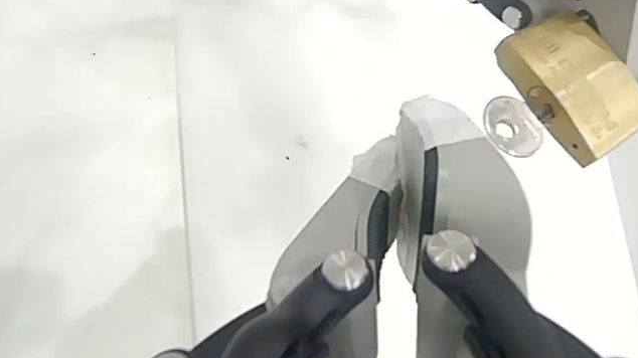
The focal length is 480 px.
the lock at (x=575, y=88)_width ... 5 cm
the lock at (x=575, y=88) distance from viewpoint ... 14 cm
